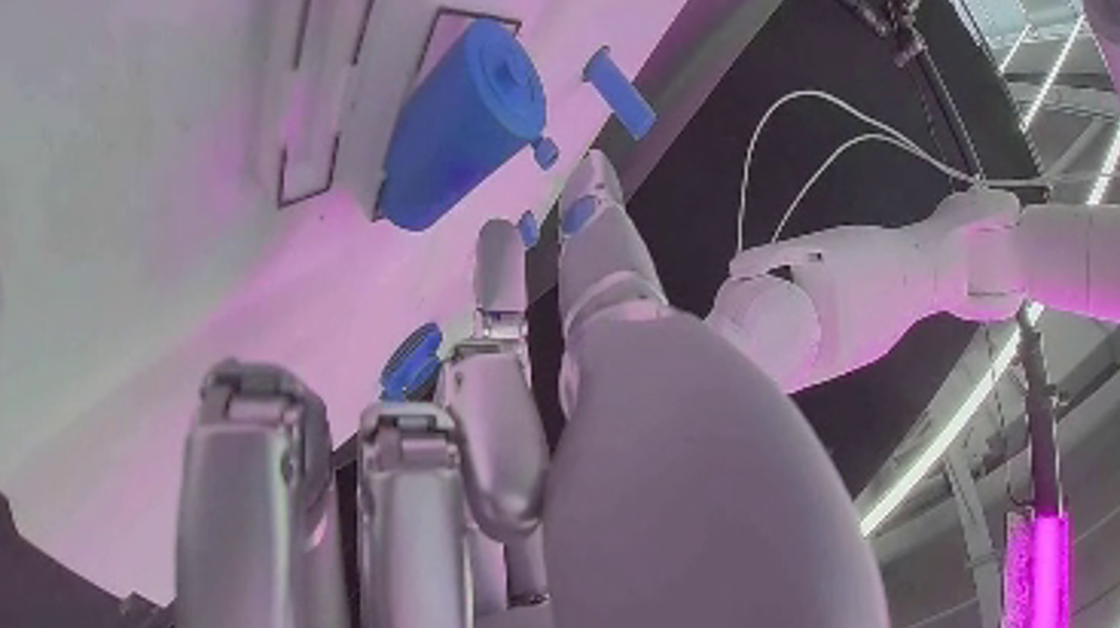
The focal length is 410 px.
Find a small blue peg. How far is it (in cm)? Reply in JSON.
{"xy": [621, 92], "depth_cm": 20.2}
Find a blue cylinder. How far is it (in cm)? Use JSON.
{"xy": [462, 123], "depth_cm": 10.3}
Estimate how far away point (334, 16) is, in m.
0.073
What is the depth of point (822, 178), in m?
0.609
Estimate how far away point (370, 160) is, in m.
0.116
